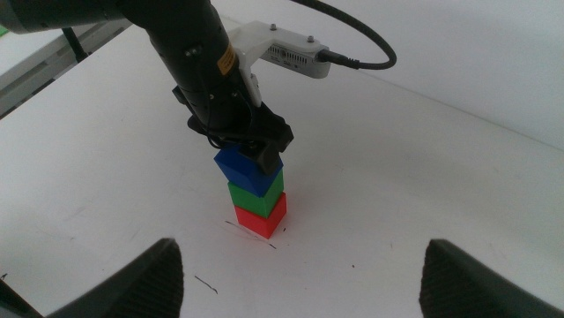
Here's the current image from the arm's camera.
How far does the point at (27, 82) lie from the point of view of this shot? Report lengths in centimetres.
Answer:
That's 78.7 centimetres.
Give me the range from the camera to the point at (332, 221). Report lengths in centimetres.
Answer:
Maybe 55.0 centimetres.
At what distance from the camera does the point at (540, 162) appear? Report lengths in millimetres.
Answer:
Around 593 millimetres.
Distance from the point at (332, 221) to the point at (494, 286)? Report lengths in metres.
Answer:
Approximately 0.467 metres.
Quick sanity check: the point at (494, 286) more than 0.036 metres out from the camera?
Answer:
yes
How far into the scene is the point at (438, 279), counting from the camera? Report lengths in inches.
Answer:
Estimated at 4.2 inches.
